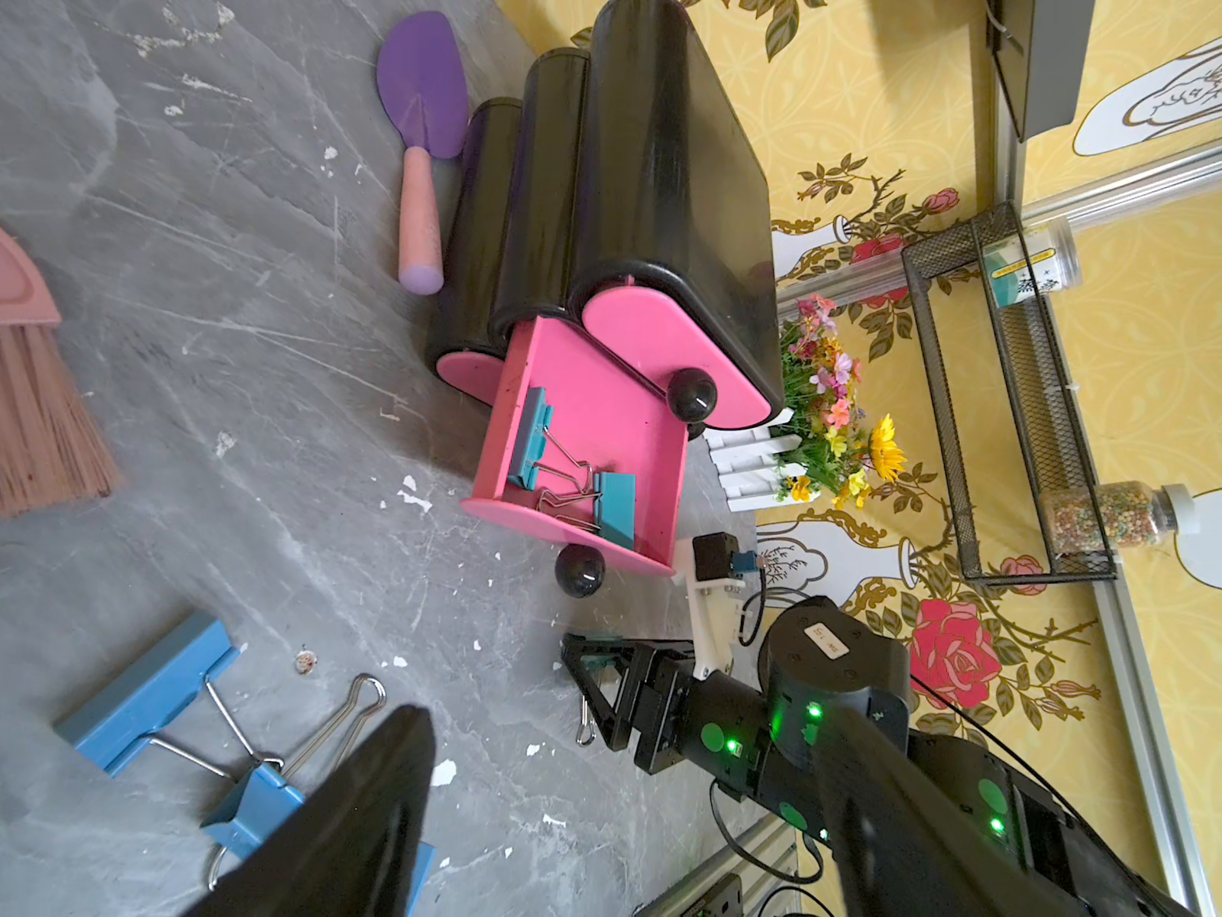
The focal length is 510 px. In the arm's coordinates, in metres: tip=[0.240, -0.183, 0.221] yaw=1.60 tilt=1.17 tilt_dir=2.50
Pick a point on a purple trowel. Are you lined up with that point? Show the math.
Purple trowel: pixel (422, 78)
Spot straight below the gripper: (193, 680)
Gap right in the picture ~ 0.049 m
Gap up in the picture ~ 0.360 m
Picture right, in the arm's axes = (cos(yaw), sin(yaw)) = (cos(1.60), sin(1.60)) = (-0.029, 1.000)
Picture up, in the arm's axes = (-sin(yaw), cos(yaw)) = (-1.000, -0.029)
Move = gap right * picture right + gap up * picture up = 0.049 * (-0.029, 1.000) + 0.360 * (-1.000, -0.029) = (-0.361, 0.039) m
Goal = tip + move = (0.240, -0.183) + (-0.361, 0.039) = (-0.121, -0.144) m
Distance to move = sqrt((-0.361)**2 + 0.039**2) = 0.363 m
Lined up (within 0.02 m)? 0.363 >= 0.02, so no
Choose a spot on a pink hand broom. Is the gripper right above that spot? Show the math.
Pink hand broom: pixel (30, 447)
Spot straight below the gripper: (193, 680)
Gap right in the picture ~ -0.065 m
Gap up in the picture ~ 0.074 m
Picture right, in the arm's axes = (cos(yaw), sin(yaw)) = (cos(1.60), sin(1.60)) = (-0.029, 1.000)
Picture up, in the arm's axes = (-sin(yaw), cos(yaw)) = (-1.000, -0.029)
Move = gap right * picture right + gap up * picture up = -0.065 * (-0.029, 1.000) + 0.074 * (-1.000, -0.029) = (-0.072, -0.067) m
Goal = tip + move = (0.240, -0.183) + (-0.072, -0.067) = (0.168, -0.250) m
Distance to move = sqrt((-0.072)**2 + (-0.067)**2) = 0.098 m
Lined up (within 0.02 m)? 0.098 >= 0.02, so no
